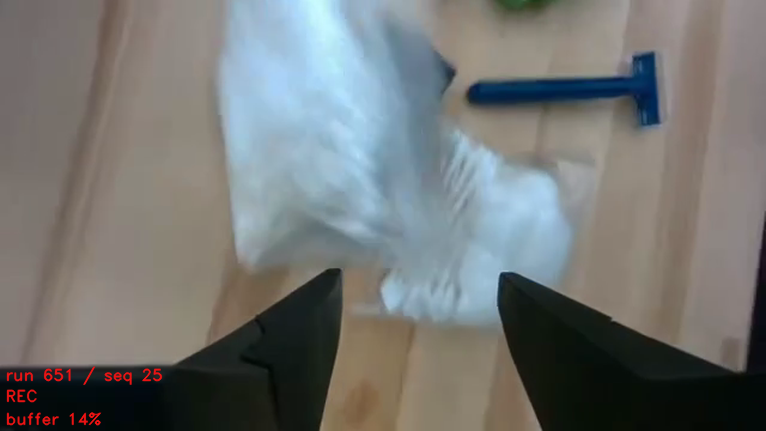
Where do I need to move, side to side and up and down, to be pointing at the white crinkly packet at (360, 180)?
0.8 in left / 0.8 in up
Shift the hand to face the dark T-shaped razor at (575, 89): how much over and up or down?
3.3 in right / 2.0 in up
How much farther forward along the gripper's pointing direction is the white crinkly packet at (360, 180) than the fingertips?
1.8 in
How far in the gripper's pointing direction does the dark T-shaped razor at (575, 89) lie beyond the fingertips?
4.1 in
